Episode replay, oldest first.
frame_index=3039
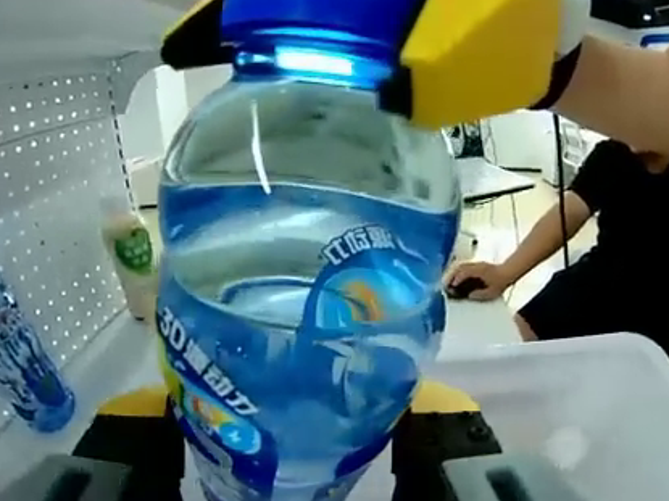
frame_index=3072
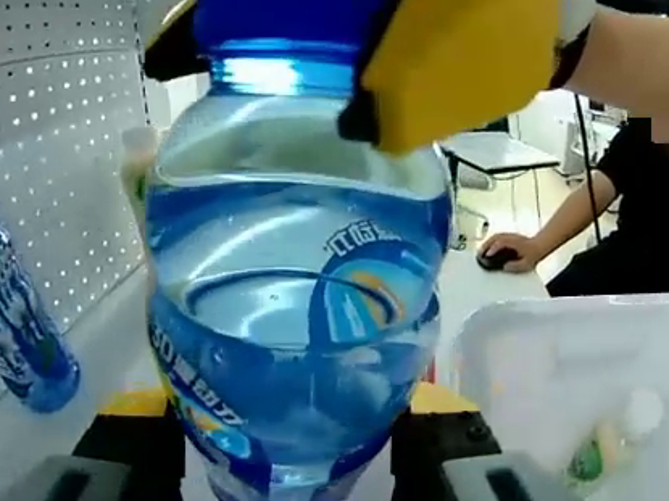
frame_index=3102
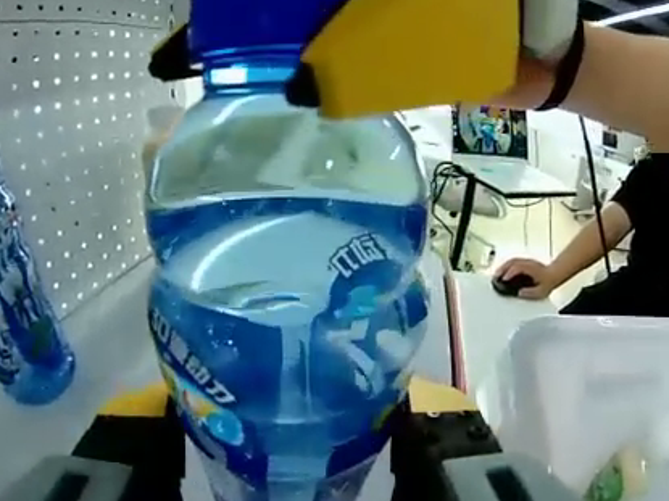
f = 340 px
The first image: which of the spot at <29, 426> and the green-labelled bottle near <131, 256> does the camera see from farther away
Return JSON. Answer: {"estimate": "green-labelled bottle near <131, 256>"}
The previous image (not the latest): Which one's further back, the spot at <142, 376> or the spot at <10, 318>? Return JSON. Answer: {"estimate": "spot at <142, 376>"}
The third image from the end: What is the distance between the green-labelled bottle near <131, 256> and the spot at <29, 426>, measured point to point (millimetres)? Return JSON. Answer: {"estimate_mm": 245}
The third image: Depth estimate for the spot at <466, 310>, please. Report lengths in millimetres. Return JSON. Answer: {"estimate_mm": 587}
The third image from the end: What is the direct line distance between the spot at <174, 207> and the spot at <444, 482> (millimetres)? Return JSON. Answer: {"estimate_mm": 80}
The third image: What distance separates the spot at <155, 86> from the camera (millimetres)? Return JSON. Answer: {"estimate_mm": 343}
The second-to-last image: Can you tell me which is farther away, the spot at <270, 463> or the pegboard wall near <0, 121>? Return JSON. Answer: {"estimate": "pegboard wall near <0, 121>"}
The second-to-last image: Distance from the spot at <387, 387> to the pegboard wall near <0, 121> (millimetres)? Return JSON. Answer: {"estimate_mm": 360}
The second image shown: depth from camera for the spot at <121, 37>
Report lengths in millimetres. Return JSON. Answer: {"estimate_mm": 308}
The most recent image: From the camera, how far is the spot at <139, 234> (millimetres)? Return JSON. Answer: {"estimate_mm": 373}
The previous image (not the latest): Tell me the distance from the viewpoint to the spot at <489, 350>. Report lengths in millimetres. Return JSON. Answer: {"estimate_mm": 197}
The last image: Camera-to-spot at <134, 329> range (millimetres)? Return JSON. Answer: {"estimate_mm": 250}
